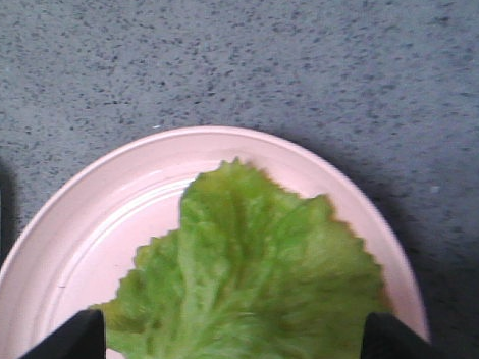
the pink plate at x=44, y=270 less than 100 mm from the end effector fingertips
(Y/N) N
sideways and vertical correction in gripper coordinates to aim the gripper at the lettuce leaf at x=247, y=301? 5 mm right and 34 mm down
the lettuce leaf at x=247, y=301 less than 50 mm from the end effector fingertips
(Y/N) N
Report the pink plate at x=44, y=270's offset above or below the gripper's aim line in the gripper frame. 39 mm down
